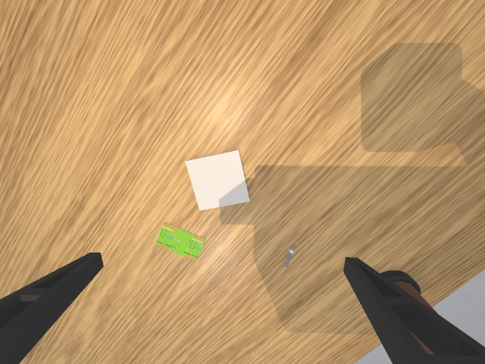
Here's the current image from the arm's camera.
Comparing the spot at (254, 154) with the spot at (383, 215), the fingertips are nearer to the spot at (254, 154).
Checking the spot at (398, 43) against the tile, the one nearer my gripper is the tile.
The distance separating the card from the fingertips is 15 inches.
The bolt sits 14 inches from the gripper's fingertips.
